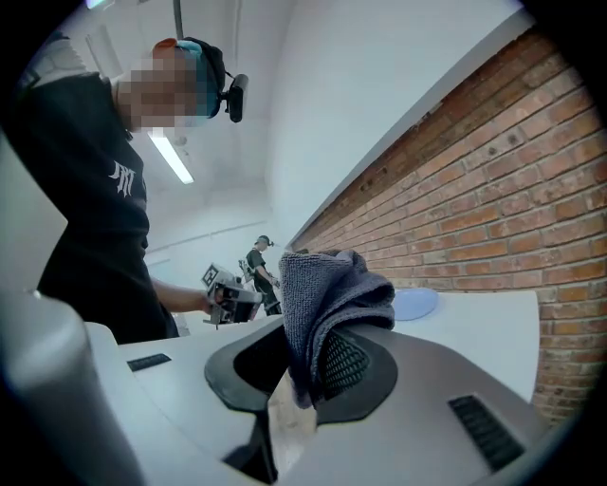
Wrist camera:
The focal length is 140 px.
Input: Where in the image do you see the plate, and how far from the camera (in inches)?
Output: <415, 302>, 19.9 inches
